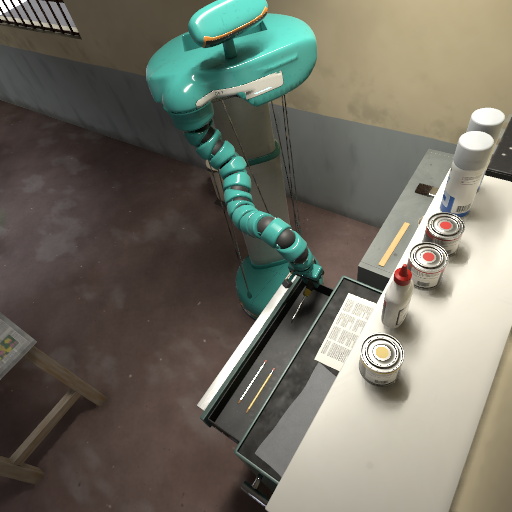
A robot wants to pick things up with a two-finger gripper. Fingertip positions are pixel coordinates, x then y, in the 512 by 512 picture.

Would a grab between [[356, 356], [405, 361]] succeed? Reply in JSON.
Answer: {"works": true}

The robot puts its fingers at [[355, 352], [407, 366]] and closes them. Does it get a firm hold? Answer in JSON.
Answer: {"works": true}

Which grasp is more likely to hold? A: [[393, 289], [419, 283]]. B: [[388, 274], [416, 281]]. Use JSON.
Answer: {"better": "B", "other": "misses"}

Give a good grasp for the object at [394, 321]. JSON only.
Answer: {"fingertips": [[386, 274], [417, 282]]}

